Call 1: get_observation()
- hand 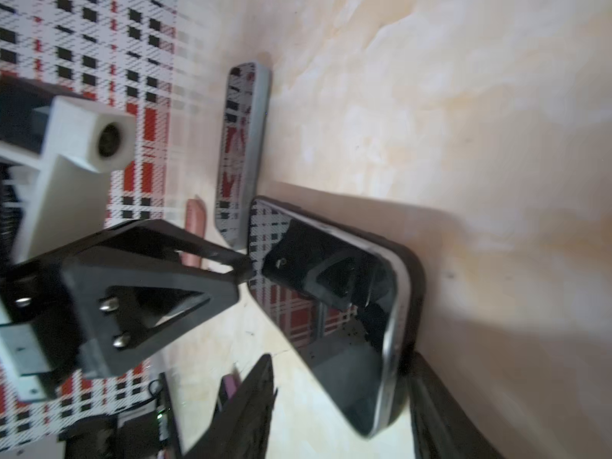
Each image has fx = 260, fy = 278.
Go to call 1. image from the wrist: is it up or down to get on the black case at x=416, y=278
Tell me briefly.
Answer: In the picture, up.
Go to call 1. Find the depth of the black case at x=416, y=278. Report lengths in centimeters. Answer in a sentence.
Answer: The black case at x=416, y=278 sits about 9.6 cm away.
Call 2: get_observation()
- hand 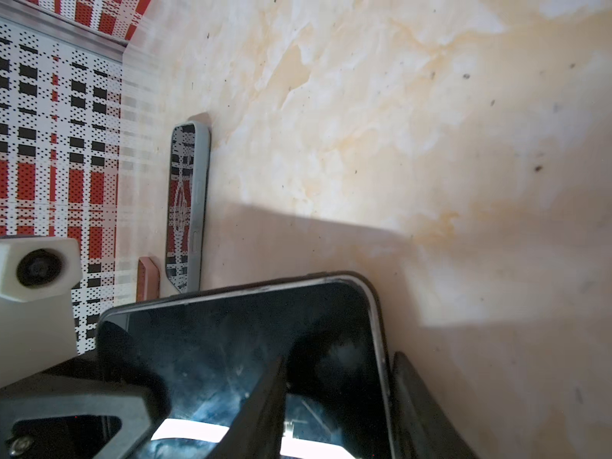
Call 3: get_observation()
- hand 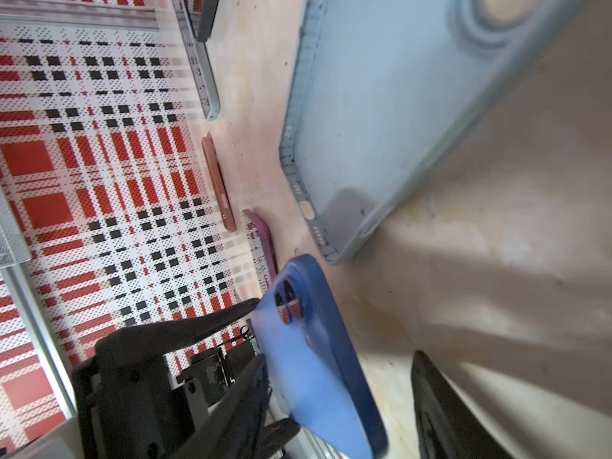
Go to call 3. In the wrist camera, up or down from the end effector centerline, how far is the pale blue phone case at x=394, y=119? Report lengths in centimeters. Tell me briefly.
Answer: 7.9 cm up relative to the gripper axis.
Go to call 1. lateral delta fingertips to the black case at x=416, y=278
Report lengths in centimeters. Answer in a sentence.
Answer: It comes to 3.1 cm to the right.
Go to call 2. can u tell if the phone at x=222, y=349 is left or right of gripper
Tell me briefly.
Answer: From what I can see, left.
